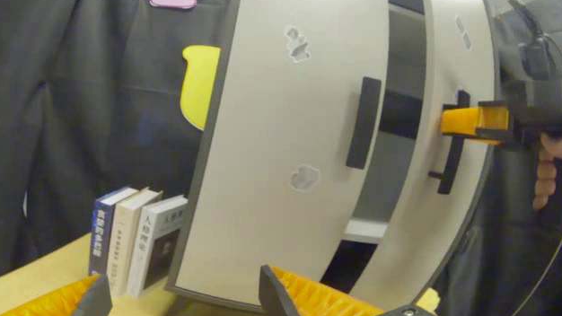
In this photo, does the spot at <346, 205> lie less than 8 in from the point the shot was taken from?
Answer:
no
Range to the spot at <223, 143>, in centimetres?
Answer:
44.0 cm
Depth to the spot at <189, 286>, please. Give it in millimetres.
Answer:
478 mm
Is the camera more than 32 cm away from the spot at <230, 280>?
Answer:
yes
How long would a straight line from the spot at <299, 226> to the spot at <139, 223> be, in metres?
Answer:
0.322 m
